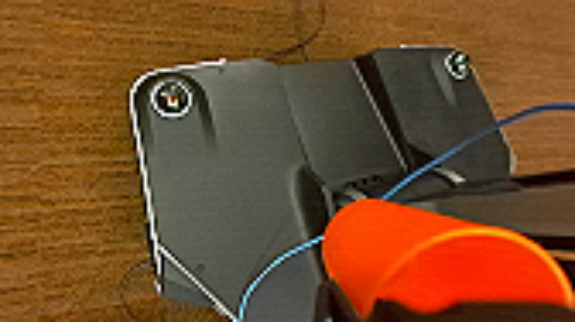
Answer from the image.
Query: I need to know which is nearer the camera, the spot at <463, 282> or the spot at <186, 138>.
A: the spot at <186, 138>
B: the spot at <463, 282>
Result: B
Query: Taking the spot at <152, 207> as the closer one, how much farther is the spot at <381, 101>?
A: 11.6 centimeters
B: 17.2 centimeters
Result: B
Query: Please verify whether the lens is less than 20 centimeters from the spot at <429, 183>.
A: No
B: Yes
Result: A
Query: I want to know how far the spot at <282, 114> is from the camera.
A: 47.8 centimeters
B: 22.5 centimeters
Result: A
